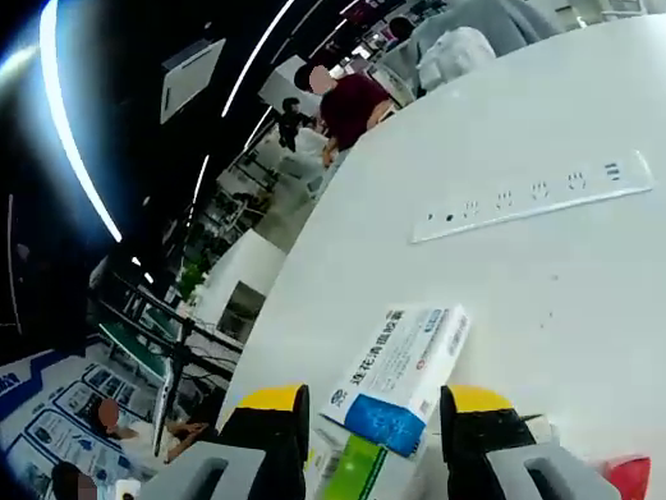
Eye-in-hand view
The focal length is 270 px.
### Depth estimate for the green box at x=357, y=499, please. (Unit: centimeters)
Close to 14.7 centimeters.

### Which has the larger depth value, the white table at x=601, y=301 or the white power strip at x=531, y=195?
I'd go with the white power strip.

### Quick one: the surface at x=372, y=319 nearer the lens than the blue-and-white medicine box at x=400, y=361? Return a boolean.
False

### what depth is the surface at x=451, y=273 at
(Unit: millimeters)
Its depth is about 258 millimeters.

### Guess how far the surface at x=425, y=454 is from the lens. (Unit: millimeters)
Roughly 141 millimeters from the viewpoint.

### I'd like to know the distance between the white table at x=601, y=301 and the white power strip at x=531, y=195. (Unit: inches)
Around 5.6 inches.

